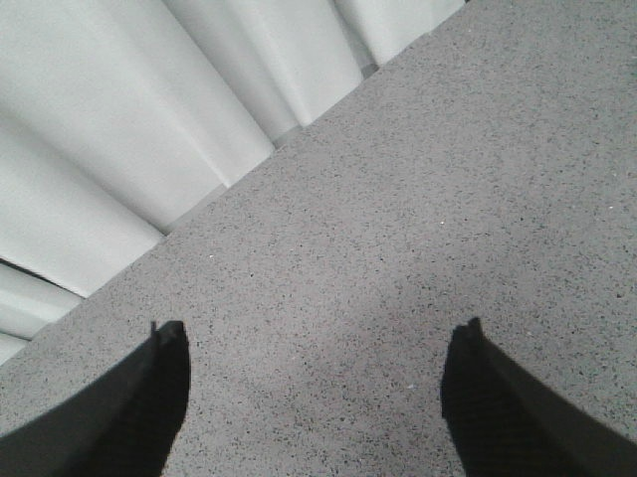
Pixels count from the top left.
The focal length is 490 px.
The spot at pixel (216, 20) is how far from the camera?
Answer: 0.422 m
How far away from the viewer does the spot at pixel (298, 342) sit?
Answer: 0.433 m
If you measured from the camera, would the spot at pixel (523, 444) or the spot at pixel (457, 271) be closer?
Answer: The spot at pixel (523, 444)
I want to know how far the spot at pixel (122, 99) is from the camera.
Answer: 0.417 m
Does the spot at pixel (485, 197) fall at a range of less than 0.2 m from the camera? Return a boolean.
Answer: False
